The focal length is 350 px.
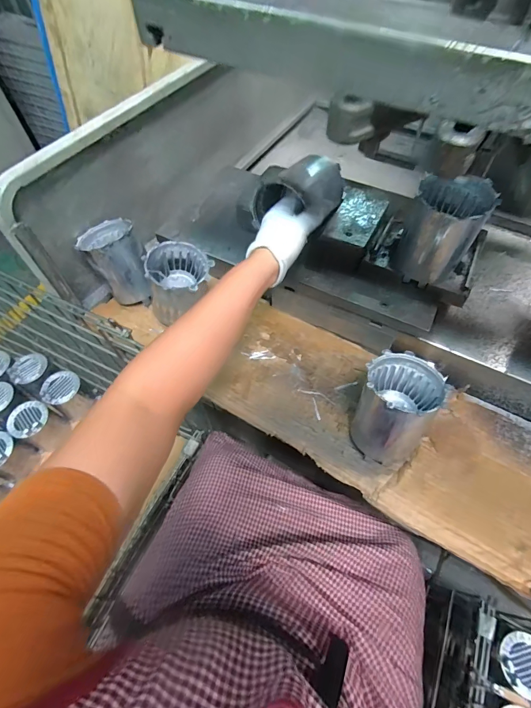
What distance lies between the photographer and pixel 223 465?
2.276 feet

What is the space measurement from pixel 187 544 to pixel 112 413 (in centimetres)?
33.3

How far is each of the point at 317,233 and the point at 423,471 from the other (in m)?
0.364

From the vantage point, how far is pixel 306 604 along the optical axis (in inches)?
19.79

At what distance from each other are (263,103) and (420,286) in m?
0.658

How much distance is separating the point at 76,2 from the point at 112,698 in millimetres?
1871

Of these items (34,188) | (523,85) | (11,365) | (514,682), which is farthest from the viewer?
(11,365)

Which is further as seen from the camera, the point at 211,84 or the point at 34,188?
the point at 211,84

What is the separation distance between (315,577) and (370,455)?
8.69 inches

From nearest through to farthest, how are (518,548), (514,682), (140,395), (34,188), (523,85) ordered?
(523,85), (140,395), (518,548), (34,188), (514,682)

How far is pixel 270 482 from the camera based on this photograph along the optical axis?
0.695 m

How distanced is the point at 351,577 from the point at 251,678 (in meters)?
0.331

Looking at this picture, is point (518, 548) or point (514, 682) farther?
point (514, 682)

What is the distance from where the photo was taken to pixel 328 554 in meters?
0.558

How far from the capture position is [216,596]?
1.549 ft

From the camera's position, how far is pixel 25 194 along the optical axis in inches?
18.88

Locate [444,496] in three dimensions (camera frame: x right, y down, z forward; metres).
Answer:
(0.232, 0.184, 0.450)

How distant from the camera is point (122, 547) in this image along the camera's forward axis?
71.0 cm

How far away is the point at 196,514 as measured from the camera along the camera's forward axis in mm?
601

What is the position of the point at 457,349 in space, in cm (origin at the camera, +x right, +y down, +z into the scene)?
(29.0, -0.7, 52.4)

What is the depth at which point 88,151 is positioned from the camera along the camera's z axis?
1.748ft

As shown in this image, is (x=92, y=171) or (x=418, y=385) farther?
(x=92, y=171)

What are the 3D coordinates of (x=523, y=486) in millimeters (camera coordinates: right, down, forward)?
(336, 173, 451)
